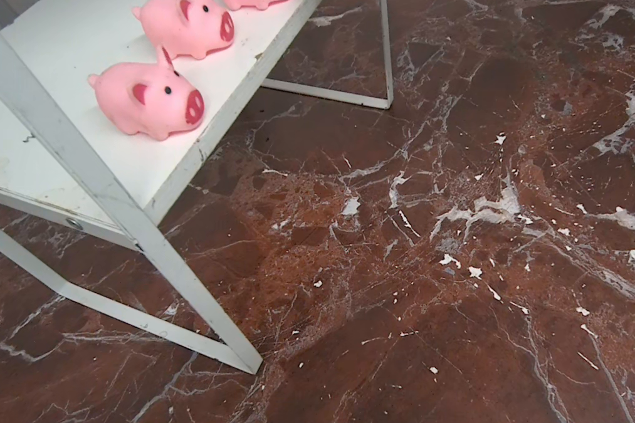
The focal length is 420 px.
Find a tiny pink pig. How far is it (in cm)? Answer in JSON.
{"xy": [150, 101], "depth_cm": 18.9}
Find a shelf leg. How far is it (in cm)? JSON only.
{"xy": [284, 86], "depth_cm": 47.9}
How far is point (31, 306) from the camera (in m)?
0.369
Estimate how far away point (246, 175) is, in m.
0.418
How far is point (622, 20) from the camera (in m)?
0.478
